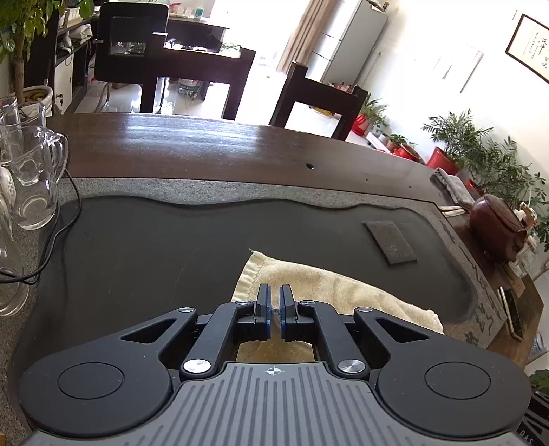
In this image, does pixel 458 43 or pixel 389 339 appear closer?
pixel 389 339

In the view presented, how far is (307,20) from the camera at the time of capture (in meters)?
2.73

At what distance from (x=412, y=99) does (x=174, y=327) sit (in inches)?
128.80

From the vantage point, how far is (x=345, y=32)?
2.57 m

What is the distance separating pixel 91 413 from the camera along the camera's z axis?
35 millimetres

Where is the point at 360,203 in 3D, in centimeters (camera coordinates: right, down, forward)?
(16.2, -3.8, 47.8)

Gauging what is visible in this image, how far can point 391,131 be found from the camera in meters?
2.82

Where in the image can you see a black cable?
(60, 229)

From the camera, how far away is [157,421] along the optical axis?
0.128 feet

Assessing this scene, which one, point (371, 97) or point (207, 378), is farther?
point (371, 97)

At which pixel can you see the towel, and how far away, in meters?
(311, 284), 0.299 meters

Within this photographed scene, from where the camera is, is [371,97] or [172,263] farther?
[371,97]

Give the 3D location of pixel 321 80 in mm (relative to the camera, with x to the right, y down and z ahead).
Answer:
(628, -1899, 3088)

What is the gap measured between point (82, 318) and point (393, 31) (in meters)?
3.90

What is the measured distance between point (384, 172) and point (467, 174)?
1997 mm

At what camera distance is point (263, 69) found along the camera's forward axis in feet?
10.35

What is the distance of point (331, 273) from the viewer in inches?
12.71

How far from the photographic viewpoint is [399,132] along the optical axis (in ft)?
8.94

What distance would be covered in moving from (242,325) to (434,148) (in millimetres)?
2894
